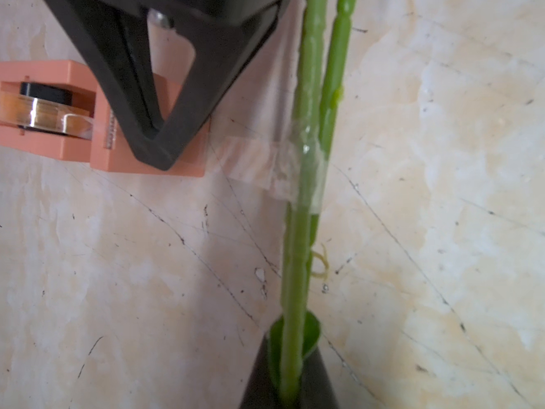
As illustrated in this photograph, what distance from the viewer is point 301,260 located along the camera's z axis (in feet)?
0.233

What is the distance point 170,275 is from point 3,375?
0.826 ft

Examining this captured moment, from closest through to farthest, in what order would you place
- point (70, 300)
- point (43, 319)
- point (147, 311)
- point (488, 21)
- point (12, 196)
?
point (488, 21) < point (147, 311) < point (70, 300) < point (43, 319) < point (12, 196)

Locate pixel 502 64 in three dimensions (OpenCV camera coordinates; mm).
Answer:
(84, -48, 95)

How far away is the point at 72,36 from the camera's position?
8.5 cm

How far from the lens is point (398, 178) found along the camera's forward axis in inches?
4.48

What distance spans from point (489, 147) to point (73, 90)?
189 mm

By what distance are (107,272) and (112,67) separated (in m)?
0.162

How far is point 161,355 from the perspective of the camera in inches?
7.30

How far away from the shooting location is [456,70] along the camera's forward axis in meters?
0.102

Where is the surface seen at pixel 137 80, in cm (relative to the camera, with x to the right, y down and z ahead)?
(-4.7, -4.1, 9.9)

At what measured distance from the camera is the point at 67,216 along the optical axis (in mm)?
232

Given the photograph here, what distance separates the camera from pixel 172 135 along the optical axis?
105 millimetres

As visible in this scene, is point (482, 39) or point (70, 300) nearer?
point (482, 39)

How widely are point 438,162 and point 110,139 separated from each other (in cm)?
13.2

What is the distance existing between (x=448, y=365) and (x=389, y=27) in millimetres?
130

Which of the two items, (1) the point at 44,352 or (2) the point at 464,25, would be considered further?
(1) the point at 44,352

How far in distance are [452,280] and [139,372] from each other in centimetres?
19.7

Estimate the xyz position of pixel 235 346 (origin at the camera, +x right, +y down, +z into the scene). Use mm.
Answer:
(-20, 72, 158)

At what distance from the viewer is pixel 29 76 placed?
0.143 meters

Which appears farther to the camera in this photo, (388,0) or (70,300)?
(70,300)

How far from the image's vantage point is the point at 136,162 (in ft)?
0.411

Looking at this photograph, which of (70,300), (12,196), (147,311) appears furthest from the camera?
(12,196)
